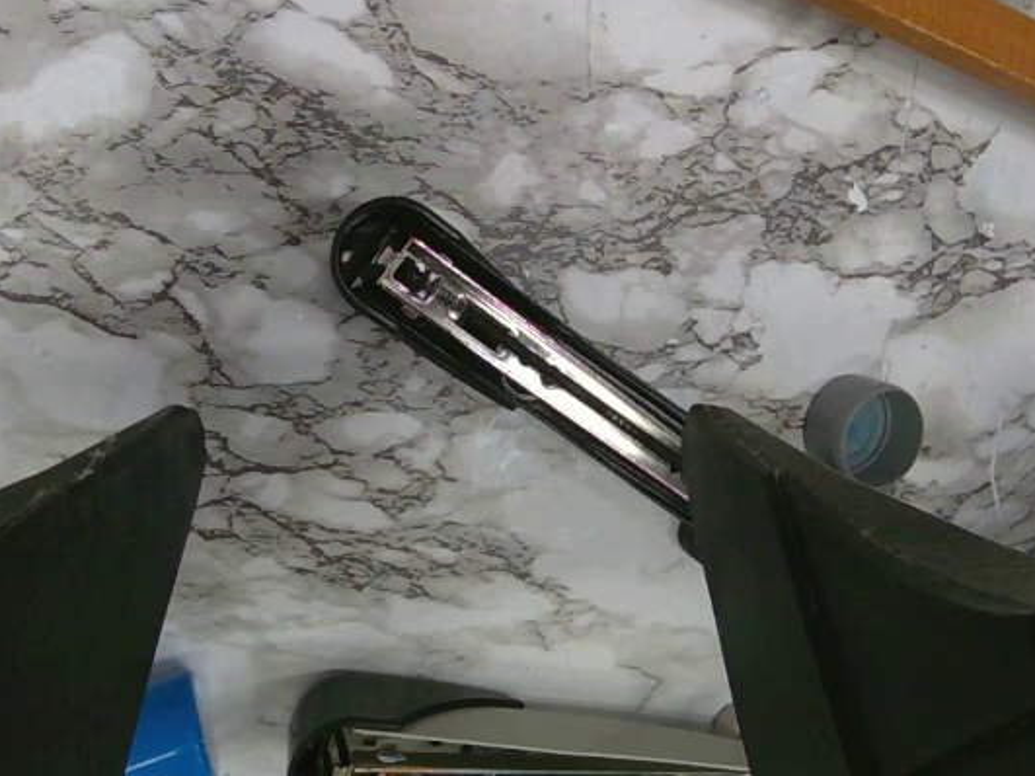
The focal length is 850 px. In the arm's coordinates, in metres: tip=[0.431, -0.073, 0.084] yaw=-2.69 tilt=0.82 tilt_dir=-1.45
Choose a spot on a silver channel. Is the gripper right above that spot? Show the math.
Silver channel: at (453, 293)
Going straight down, the gripper lands at: (365, 364)
Error right in the picture ≈ 0.017 m
Error up in the picture ≈ 0.019 m
Picture right, in the arm's axes = (cos(yaw), sin(yaw)) = (cos(-2.69), sin(-2.69)) = (-0.900, -0.436)
Picture up, in the arm's axes = (-sin(yaw), cos(yaw)) = (0.436, -0.900)
Move = error right * picture right + error up * picture up = 0.017 * (-0.900, -0.436) + 0.019 * (0.436, -0.900) = (-0.007, -0.025) m
Target = tip + move = (0.431, -0.073) + (-0.007, -0.025) = (0.424, -0.098) m
Distance to move = sqrt((-0.007)^2 + (-0.025)^2) = 0.026 m
Lined up (within 0.02 m)? 0.026 >= 0.02, so no
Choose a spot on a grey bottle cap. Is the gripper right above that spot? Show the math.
Grey bottle cap: at (860, 433)
Going straight down, the gripper lands at: (365, 364)
Error right in the picture ≈ 0.147 m
Error up in the picture ≈ -0.027 m
Picture right, in the arm's axes = (cos(yaw), sin(yaw)) = (cos(-2.69), sin(-2.69)) = (-0.900, -0.436)
Picture up, in the arm's axes = (-sin(yaw), cos(yaw)) = (0.436, -0.900)
Move = error right * picture right + error up * picture up = 0.147 * (-0.900, -0.436) + (-0.027) * (0.436, -0.900) = (-0.144, -0.040) m
Target = tip + move = (0.431, -0.073) + (-0.144, -0.040) = (0.287, -0.113) m
Distance to move = sqrt((-0.144)^2 + (-0.040)^2) = 0.149 m
Lined up (within 0.02 m)? 0.149 >= 0.02, so no
